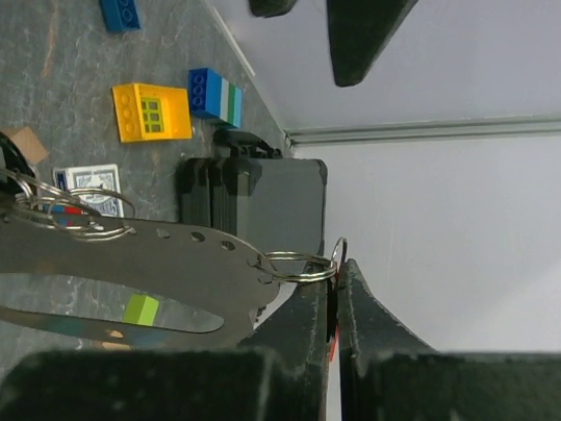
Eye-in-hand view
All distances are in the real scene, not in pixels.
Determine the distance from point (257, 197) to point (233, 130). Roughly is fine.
183 mm.
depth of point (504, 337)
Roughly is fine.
704 mm.
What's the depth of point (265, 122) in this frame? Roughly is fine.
898 mm.
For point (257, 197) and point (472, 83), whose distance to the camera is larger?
Point (472, 83).
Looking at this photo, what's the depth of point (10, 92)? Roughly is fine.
438 mm.
